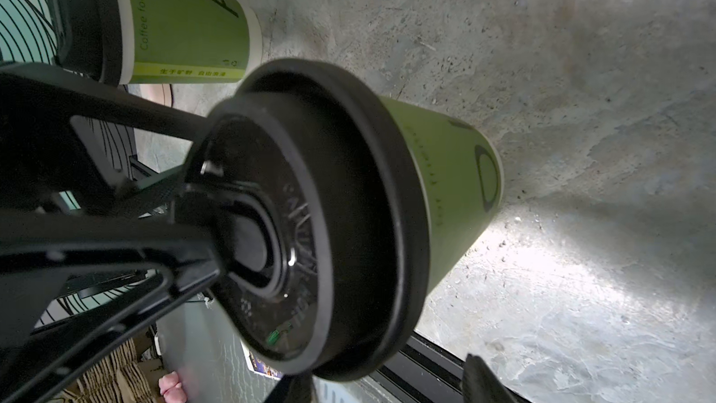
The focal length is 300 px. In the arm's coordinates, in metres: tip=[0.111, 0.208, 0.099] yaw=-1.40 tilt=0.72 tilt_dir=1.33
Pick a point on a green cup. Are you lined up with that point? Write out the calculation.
Green cup: at (142, 26)
Where the gripper would land if lowered straight down: (383, 373)
Error right in the image ≈ -0.202 m
Error up in the image ≈ 0.131 m
Image right, in the arm's axes = (cos(yaw), sin(yaw)) = (cos(-1.40), sin(-1.40)) = (0.170, -0.985)
Image up, in the arm's axes = (-sin(yaw), cos(yaw)) = (0.985, 0.170)
Move = error right × image right + error up × image up = -0.202 × (0.170, -0.985) + 0.131 × (0.985, 0.170) = (0.095, 0.221) m
New position = tip + move = (0.111, 0.208) + (0.095, 0.221) = (0.206, 0.429) m
Length of the move = √(0.095² + 0.221²) = 0.241 m
Lined up (within 0.02 m)? 0.241 ≥ 0.02, so no
